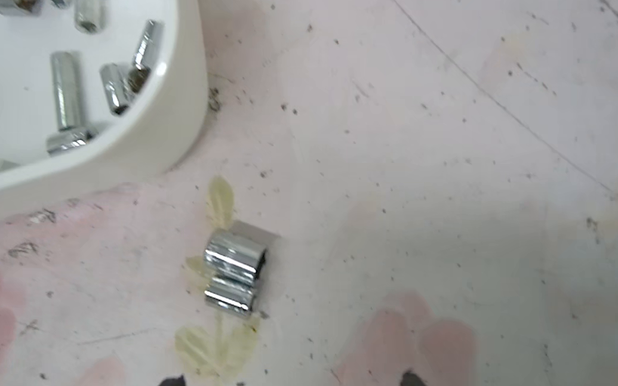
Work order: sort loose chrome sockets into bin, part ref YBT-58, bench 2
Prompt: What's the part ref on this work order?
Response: YBT-58

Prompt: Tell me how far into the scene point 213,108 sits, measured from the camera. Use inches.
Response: 8.2

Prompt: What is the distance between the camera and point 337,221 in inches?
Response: 7.4

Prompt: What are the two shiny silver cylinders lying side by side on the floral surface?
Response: They look like metal wrench sockets.

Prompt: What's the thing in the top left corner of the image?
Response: White plastic container

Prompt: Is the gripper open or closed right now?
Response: Looks open

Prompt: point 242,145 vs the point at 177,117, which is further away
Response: point 242,145

